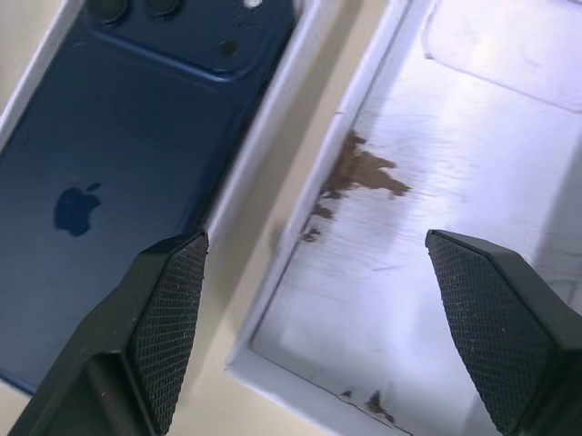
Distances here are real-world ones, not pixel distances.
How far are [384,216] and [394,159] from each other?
2.3 centimetres

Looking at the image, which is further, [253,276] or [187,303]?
[253,276]

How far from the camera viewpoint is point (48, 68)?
0.142 meters

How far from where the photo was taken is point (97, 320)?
0.062m

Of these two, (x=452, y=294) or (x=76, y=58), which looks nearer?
(x=452, y=294)

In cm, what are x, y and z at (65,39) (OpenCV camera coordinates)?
(-8.9, -7.2, 14.3)

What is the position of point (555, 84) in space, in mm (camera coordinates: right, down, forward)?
(103, -51, 136)

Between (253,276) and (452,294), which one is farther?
(253,276)

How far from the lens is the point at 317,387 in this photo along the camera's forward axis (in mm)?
134

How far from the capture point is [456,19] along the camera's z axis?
148mm

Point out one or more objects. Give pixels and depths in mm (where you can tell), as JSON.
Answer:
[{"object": "lid", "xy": [408, 255]}, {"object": "flat white insert", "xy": [509, 44], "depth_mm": 144}]

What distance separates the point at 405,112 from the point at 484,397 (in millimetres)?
106

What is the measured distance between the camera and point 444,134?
5.52 inches

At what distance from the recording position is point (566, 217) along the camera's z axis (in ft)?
0.417

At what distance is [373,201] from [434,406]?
0.254 feet

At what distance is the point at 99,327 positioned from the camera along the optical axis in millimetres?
60

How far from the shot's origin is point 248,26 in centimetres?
13.5

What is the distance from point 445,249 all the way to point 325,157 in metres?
0.063
